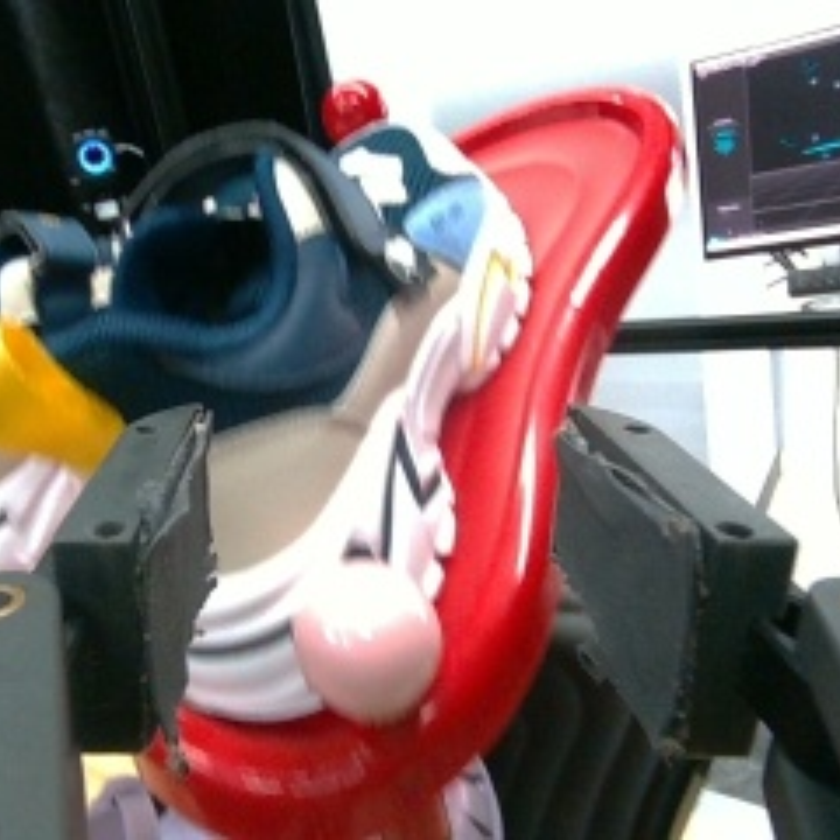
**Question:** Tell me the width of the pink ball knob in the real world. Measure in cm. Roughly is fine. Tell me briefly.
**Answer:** Measured across, the pink ball knob comes to 3cm.

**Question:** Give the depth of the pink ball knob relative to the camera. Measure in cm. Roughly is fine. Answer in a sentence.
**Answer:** As far as I can tell, the pink ball knob is 15cm from the camera.

